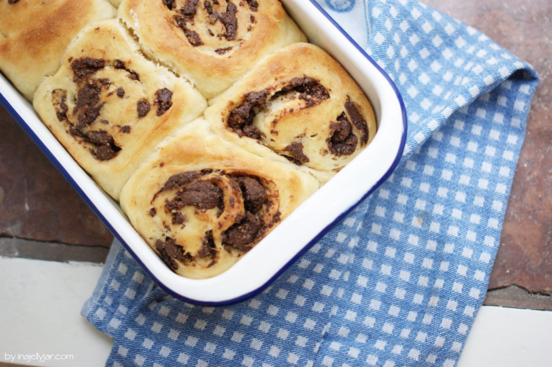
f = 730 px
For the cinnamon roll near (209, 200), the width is 7.1 cm.
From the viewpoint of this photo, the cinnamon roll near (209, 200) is 33.3 cm away.
